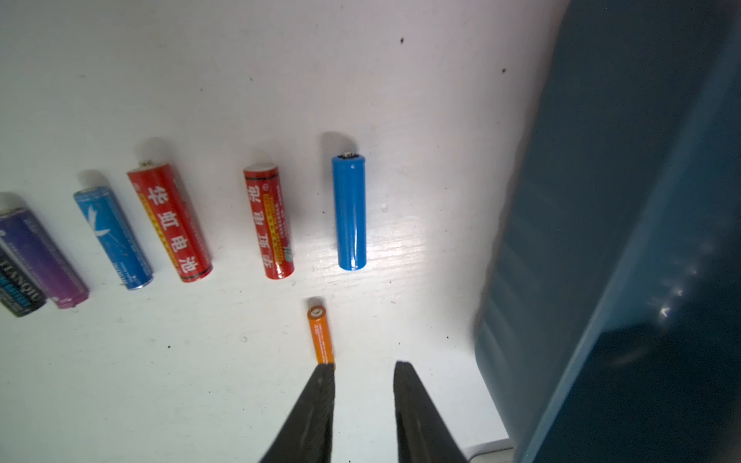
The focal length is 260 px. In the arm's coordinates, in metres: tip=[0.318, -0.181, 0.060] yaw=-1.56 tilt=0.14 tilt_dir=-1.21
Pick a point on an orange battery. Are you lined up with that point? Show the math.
Orange battery: pixel (320, 336)
Where the gripper would land: (355, 287)
Gap right in the picture ≈ -0.020 m
Gap up in the picture ≈ -0.022 m
Picture right, in the arm's axes = (cos(yaw), sin(yaw)) = (cos(-1.56), sin(-1.56)) = (0.011, -1.000)
Picture up, in the arm's axes = (-sin(yaw), cos(yaw)) = (1.000, 0.011)
Move = gap right · picture right + gap up · picture up = -0.020 · (0.011, -1.000) + (-0.022) · (1.000, 0.011) = (-0.022, 0.020) m
Target = tip + move = (0.318, -0.181) + (-0.022, 0.020) = (0.296, -0.161) m
Distance to move = √((-0.022)² + 0.020²) = 0.030 m
Lined up (within 0.02 m)? 0.030 ≥ 0.02, so no
